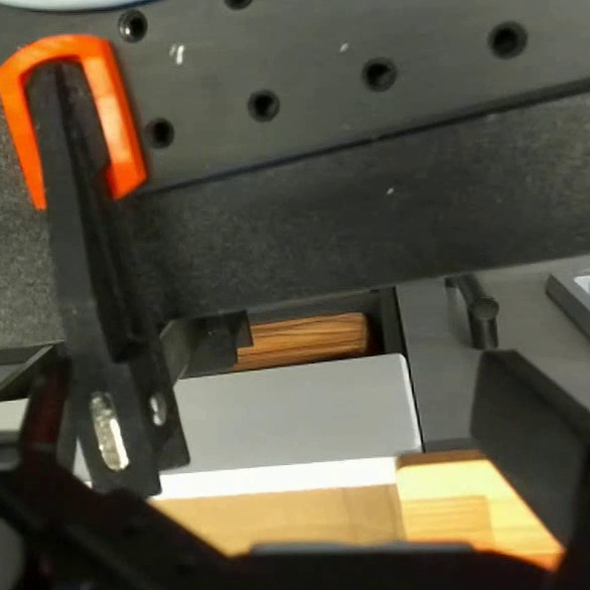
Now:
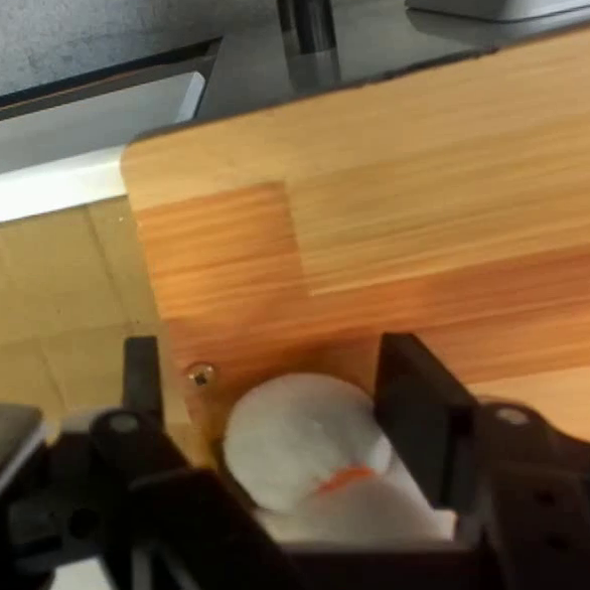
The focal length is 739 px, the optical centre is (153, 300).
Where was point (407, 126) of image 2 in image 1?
hidden
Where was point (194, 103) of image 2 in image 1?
[411, 398]
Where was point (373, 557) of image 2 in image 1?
on the gripper
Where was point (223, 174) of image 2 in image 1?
[452, 488]
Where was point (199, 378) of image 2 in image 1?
hidden
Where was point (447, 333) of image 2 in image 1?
hidden
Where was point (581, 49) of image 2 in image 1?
out of view
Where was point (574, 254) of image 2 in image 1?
out of view
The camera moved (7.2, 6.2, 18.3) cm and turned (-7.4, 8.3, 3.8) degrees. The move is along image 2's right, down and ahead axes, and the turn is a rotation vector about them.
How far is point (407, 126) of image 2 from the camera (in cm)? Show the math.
Same point in image 1: hidden, so can't triangulate
Estimated depth ≈ 16.2 cm
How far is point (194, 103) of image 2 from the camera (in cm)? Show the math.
Same point in image 1: (411, 398)
Lens distortion: small
With the camera's turn undone = (411, 398) rotated by (7.4, -8.3, -3.8) degrees = (297, 287)
Parallax in y = 287 - 103 = 184 px
Pixels from centre = 287 - 300 = -13 px
Depth = (focal length * move down - pixels from centre * move ahead) / parallax = (739 * 6.2 - (-13) * 18.3) / 184 = (4581.8 - (-237.9)) / 184 = 4819.7 / 184 = 26.2 cm
